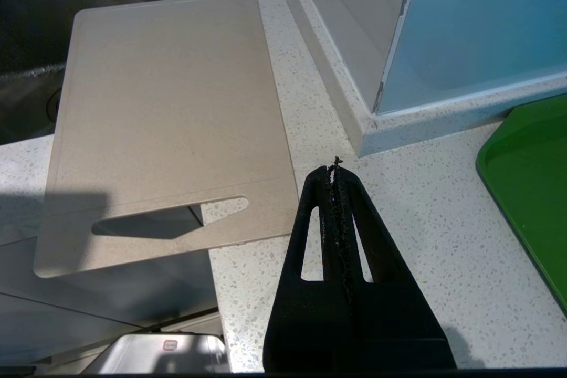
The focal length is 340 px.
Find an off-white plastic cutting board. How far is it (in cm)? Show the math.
Pixel: (170, 139)
Edges: (53, 146), (279, 106)
Size in pixels = sqrt((279 - 53)^2 + (146 - 106)^2) = 230 px
Actual size: about 26.6 cm
Distance = focal length * actual size / size in pixels = 340 * 26.6 / 230 = 39.3 cm
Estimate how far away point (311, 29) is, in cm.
39.0
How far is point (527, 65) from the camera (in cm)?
32.9
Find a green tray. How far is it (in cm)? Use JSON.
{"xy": [556, 156], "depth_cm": 36.0}
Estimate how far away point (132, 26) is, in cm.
47.9
